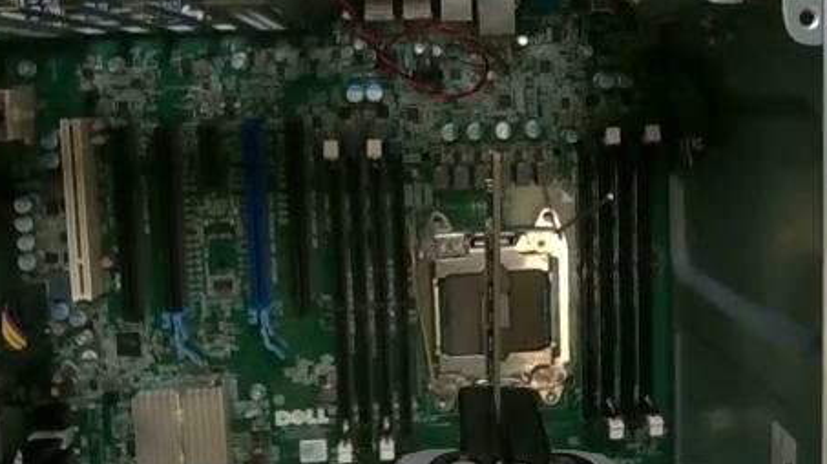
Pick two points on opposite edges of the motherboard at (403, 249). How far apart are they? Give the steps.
Physical size ≈ 31.3 cm
Edges: (42, 287), (665, 223)
Size in pixels = √((665 − 42)² + (287 − 223)²) = 626 px
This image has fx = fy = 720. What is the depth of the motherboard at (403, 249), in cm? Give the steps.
Depth = focal length × physical size / size in pixels = 720 × 31.3 / 626 = 36.0 cm
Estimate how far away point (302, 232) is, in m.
0.354
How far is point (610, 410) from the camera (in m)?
0.369
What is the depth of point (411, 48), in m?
0.356
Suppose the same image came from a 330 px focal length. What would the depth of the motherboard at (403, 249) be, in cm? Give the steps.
Depth = focal length × physical size / size in pixels = 330 × 31.3 / 626 = 16.5 cm
